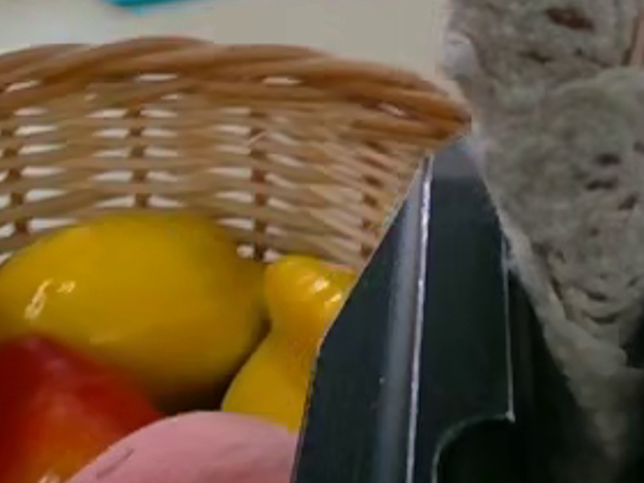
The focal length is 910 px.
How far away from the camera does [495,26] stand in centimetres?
5.8

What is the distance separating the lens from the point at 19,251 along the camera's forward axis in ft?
0.84

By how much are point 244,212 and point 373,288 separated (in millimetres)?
198

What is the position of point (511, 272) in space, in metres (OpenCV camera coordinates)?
(0.013, 0.002, 0.064)

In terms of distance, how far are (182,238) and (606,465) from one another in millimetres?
198

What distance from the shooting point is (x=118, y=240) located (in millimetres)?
250

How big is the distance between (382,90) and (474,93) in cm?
17.4

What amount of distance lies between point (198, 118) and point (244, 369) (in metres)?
0.07

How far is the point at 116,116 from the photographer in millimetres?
252

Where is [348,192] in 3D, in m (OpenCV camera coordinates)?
(0.007, -0.013, 0.244)

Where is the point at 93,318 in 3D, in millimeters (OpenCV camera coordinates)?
(-55, 18, 239)

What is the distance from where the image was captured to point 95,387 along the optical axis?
0.22 m

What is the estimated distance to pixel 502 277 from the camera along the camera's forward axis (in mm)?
63

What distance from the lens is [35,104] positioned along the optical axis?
0.813 ft

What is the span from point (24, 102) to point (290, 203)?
7.4 cm

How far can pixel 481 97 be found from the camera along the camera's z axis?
6.0cm

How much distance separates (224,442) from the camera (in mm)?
145
